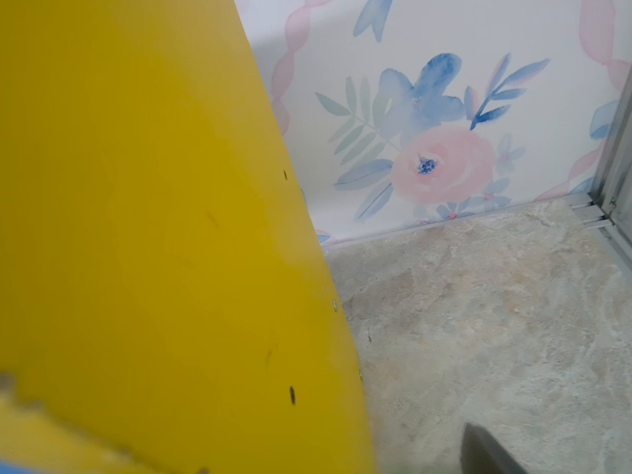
Identify whichever of pixel 514,204 and pixel 626,262 lies farther from the camera. -> pixel 514,204
What's the as-the-crow-flies distance from pixel 452,350 to pixel 350,137 in m? -> 0.280
Now find how far pixel 599,87 is from pixel 514,204. I need it in m. -> 0.173
what is distance of pixel 452,350 to the camera
I need it in m. -> 0.382
